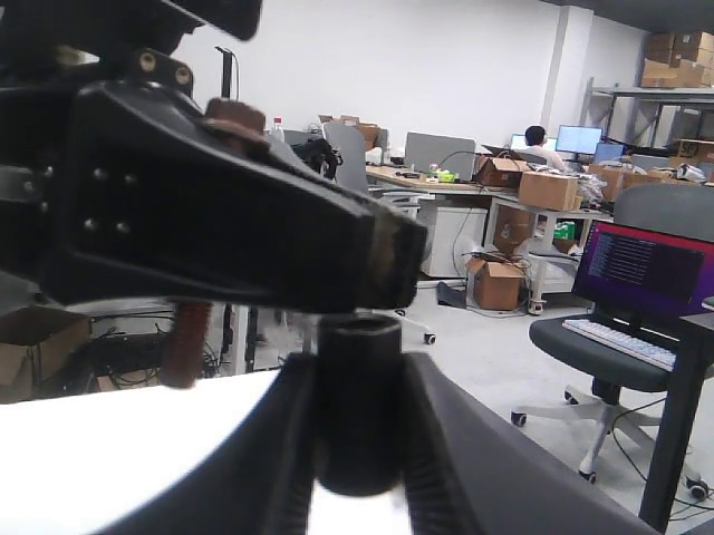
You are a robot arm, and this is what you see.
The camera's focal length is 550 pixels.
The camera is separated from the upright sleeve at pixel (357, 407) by 0.1m.
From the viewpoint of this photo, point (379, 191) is 3.4m away.
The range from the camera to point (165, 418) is 0.6m.
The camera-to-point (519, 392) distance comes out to 2.3m.
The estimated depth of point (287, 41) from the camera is 4.4m.
